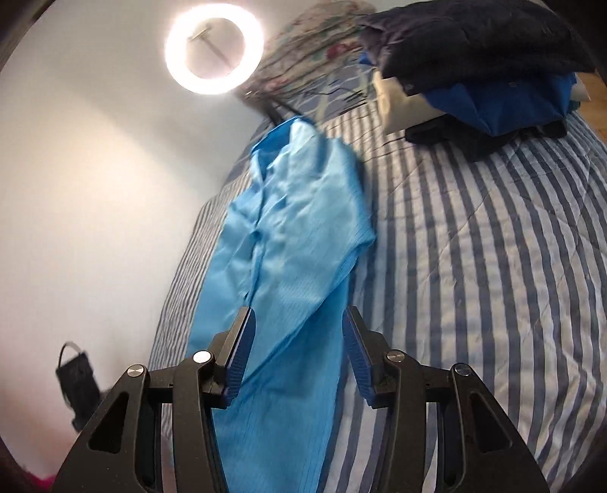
1. Ranking pixel (x=280, y=264) and pixel (x=324, y=344) by distance from the camera, which comes out farther?
pixel (x=280, y=264)
2. I'd like to know which is nearer the camera: pixel (x=197, y=376) or pixel (x=175, y=187).
pixel (x=197, y=376)
3. how much further back is pixel (x=219, y=80) compared to pixel (x=322, y=315)
I need it in mm.
244 millimeters
4. What is the depth value of pixel (x=214, y=347), in mm?
81 millimeters
5. Q: distance between pixel (x=322, y=315) and pixel (x=214, y=347), in mm?
153 millimeters
